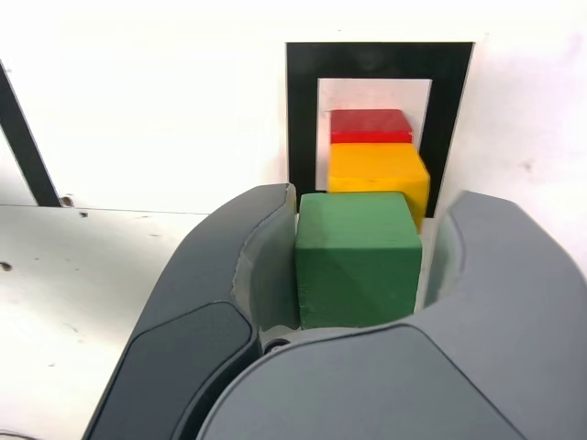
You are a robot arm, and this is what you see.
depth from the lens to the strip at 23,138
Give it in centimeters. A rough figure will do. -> 24 cm from the camera.
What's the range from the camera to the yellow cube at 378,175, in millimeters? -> It's roughly 143 mm from the lens.
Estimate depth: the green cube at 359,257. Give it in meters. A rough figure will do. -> It's about 0.11 m away.
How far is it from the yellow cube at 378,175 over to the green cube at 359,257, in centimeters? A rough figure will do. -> The distance is about 4 cm.
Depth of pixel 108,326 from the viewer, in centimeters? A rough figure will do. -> Looks like 33 cm.
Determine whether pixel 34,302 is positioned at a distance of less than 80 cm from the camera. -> Yes
